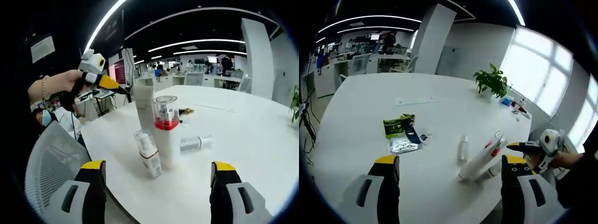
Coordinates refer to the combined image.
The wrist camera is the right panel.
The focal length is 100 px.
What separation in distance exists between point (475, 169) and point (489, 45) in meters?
2.936

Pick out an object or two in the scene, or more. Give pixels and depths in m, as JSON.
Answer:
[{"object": "green packet", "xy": [401, 133], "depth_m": 0.315}]

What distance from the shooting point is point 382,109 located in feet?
1.261

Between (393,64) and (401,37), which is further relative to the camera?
(401,37)

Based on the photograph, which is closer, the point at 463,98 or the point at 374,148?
the point at 374,148

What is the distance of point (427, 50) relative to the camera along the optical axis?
2411 mm

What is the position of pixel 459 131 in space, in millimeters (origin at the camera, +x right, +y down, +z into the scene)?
(37, 86, 437)

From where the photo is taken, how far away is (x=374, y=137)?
0.854 feet

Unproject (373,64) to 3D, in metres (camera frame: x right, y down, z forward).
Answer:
(-1.618, -0.991, 1.407)

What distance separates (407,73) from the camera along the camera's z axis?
910 millimetres

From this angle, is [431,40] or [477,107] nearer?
[477,107]

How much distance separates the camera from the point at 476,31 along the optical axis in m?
2.242

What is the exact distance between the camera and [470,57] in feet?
8.604

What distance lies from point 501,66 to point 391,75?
2395 mm

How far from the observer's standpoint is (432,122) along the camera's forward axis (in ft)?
1.424

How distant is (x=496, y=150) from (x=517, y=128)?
0.633m

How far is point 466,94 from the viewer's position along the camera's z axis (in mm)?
905

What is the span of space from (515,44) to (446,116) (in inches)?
103.80
